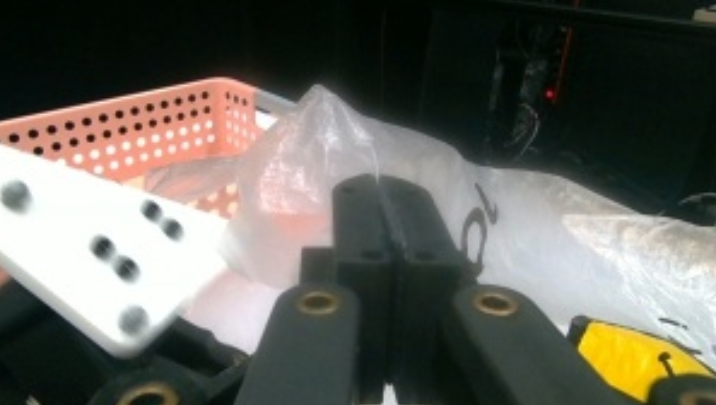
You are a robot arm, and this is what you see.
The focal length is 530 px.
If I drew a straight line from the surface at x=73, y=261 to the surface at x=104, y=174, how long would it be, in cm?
40.1 centimetres

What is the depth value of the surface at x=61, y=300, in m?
0.111 metres

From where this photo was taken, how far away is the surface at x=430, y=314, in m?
0.080 metres

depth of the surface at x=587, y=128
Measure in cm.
186.6 centimetres

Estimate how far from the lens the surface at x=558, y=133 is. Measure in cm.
197.8 centimetres

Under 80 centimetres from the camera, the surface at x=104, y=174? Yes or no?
yes

